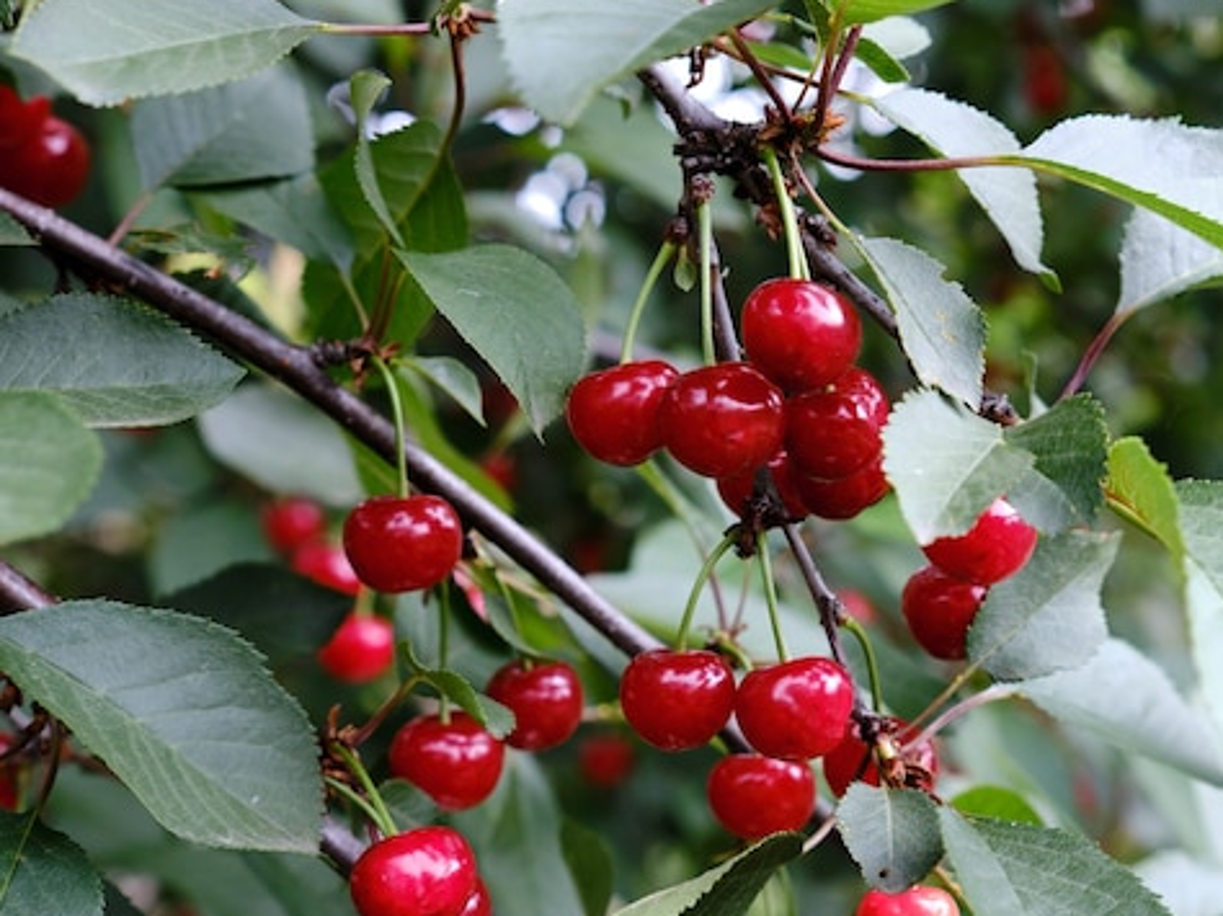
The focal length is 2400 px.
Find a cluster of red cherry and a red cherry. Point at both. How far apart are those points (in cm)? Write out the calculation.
Cluster of red cherry: pixel (754, 408), depth ≈ 38.3 cm
Red cherry: pixel (414, 883), depth ≈ 39.9 cm
Difference across the image ≈ 9.7 cm
Depth difference = 39.9 − 38.3 = 1.6 cm
Distance = √(difference across the image² + depth difference²) = √(9.7² + 1.6²) = 9.8 cm
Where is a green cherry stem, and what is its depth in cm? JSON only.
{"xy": [785, 215], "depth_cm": 38.3}
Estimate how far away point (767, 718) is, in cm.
40.0
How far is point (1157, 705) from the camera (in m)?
0.507
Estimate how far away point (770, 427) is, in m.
0.385
